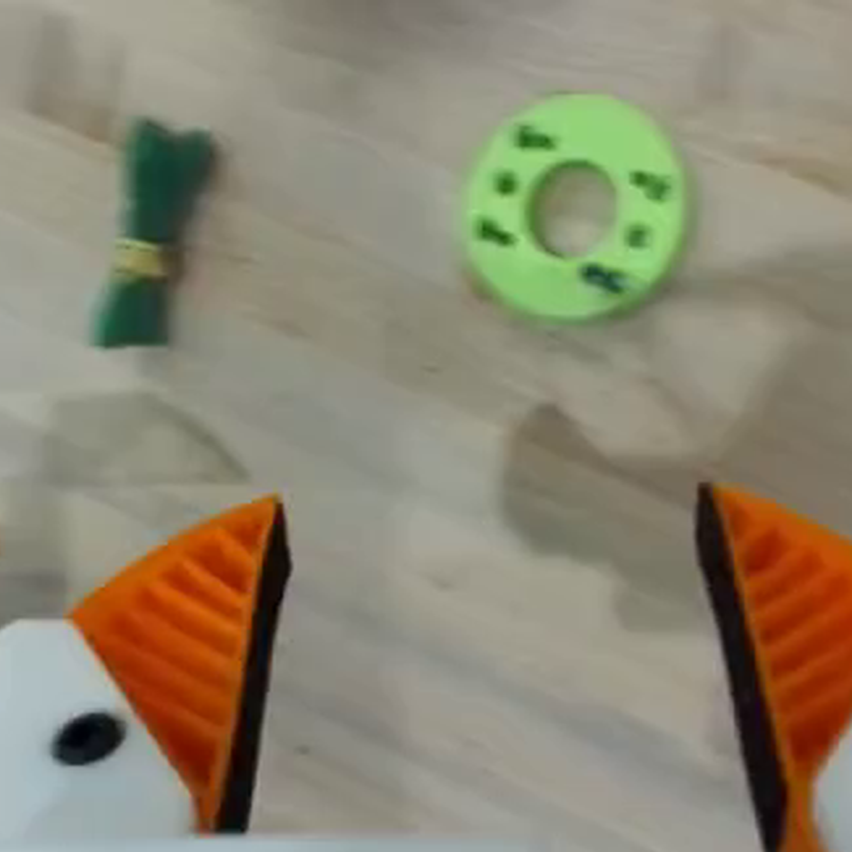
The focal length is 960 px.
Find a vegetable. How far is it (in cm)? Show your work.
Position in the image: (150, 234)
Edge pixels: (131, 347), (175, 129)
Span in the image = sqrt((175 - 131)**2 + (347 - 129)**2) = 222 px
Physical span ~ 9.7 cm
Distance from the camera = focal length * physical span / span in the image = 960 * 9.7 / 222 = 41.9 cm
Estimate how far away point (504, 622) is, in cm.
42.6
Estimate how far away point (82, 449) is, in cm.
45.8
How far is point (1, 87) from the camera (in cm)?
44.6
